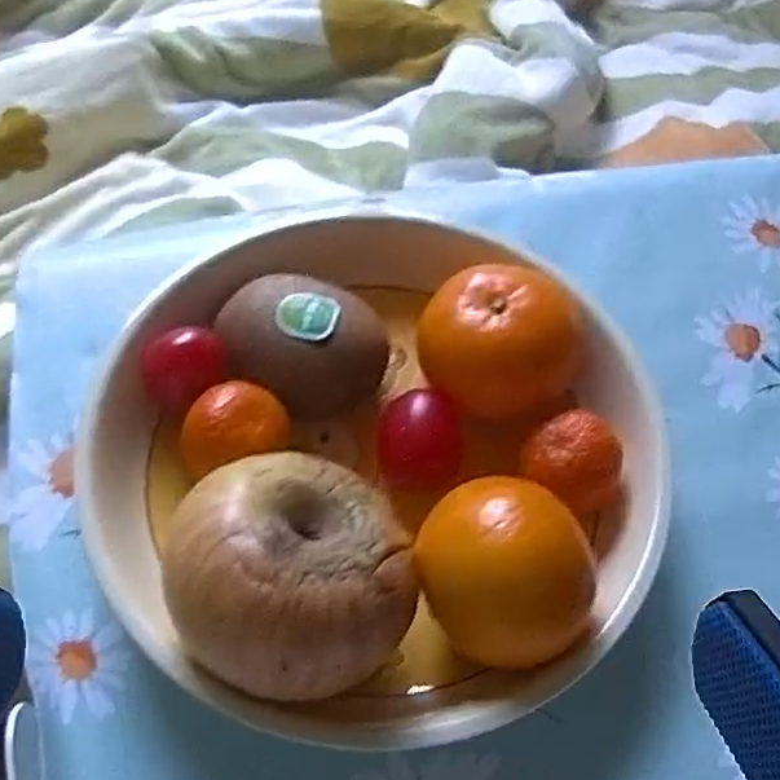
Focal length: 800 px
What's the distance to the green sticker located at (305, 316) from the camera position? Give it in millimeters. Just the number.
275
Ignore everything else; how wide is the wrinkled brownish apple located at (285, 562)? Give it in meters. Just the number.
0.067
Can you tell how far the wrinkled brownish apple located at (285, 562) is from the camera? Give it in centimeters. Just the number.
19.6
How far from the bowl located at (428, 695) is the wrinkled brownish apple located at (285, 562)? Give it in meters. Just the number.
0.074
